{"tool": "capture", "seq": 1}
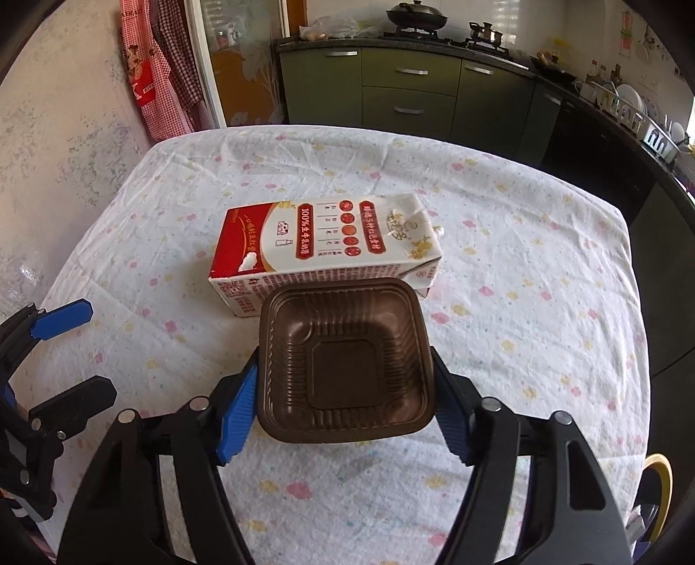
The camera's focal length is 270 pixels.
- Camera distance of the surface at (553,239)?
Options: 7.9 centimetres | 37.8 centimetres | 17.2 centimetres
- 17.2 centimetres
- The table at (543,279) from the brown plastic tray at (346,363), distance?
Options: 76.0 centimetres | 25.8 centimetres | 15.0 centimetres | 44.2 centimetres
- 15.0 centimetres
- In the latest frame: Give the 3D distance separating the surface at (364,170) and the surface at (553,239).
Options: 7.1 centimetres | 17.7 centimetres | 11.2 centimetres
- 17.7 centimetres
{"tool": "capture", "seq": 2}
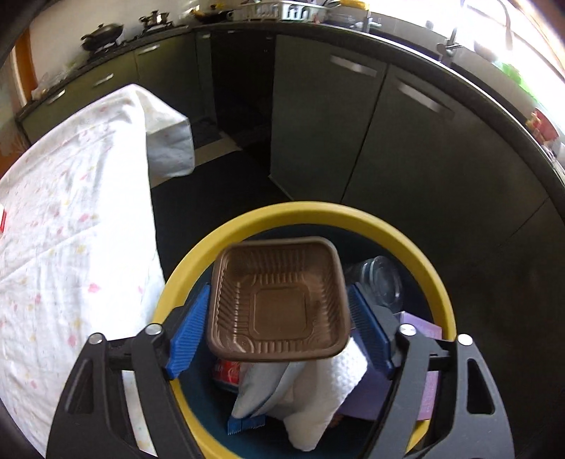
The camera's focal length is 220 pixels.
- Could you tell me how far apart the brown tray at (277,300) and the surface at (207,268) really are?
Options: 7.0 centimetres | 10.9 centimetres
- 7.0 centimetres
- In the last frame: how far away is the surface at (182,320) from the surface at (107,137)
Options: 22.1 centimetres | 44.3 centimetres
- 22.1 centimetres
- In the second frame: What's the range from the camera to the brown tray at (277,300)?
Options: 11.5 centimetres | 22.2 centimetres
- 11.5 centimetres
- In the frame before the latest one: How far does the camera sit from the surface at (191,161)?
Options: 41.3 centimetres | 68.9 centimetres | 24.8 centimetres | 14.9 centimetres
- 24.8 centimetres
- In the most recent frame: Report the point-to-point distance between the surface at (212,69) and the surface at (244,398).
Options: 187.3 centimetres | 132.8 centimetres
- 132.8 centimetres
